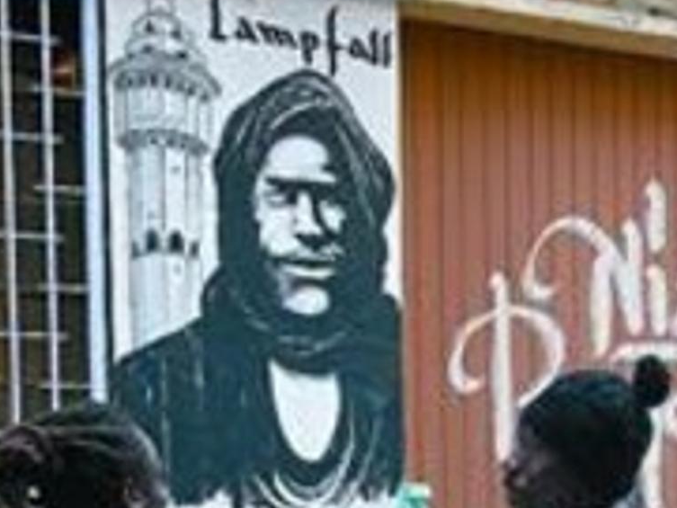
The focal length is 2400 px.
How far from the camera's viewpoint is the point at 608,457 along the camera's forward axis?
350 cm

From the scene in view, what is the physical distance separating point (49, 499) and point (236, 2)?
480 centimetres

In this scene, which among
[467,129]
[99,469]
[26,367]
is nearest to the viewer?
[99,469]

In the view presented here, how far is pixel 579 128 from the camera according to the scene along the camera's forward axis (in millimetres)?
9144

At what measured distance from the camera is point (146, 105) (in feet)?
25.0

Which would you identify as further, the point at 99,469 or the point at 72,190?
the point at 72,190

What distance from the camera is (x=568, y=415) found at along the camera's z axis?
349cm

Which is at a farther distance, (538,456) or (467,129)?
(467,129)

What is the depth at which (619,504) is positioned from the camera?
3550mm

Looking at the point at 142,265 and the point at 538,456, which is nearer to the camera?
the point at 538,456

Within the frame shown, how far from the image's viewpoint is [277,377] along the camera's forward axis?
7.99 m

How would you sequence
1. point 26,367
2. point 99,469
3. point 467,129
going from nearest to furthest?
1. point 99,469
2. point 26,367
3. point 467,129

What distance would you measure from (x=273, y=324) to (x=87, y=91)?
105 cm

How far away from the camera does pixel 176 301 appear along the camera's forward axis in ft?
25.2

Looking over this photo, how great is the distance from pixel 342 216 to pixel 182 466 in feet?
3.53

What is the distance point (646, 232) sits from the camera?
9307mm

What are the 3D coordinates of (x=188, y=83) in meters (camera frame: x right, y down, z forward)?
(-0.49, -0.55, 7.76)

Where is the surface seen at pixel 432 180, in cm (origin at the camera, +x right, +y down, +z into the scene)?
(34, -27, 867)

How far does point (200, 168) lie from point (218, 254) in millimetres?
289

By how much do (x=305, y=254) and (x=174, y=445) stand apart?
84 centimetres

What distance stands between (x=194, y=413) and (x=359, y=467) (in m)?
0.73

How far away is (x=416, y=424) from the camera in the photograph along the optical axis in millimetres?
8545

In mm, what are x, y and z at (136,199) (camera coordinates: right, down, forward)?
(-639, -173, 7574)
